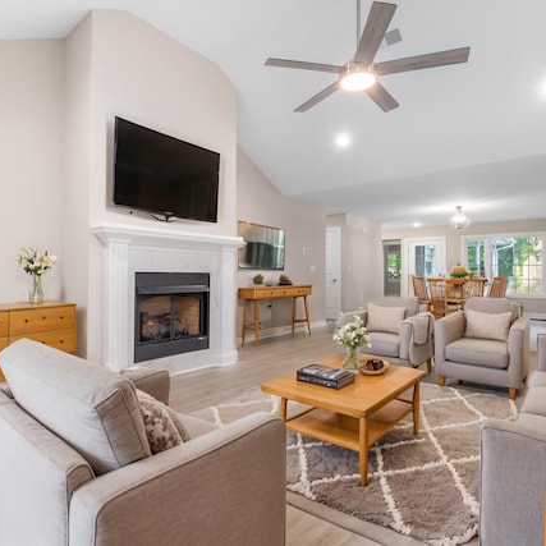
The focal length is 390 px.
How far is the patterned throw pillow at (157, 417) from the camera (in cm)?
119.8
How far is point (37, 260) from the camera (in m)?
3.418
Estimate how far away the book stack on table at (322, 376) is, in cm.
245.5
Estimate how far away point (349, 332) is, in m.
2.742
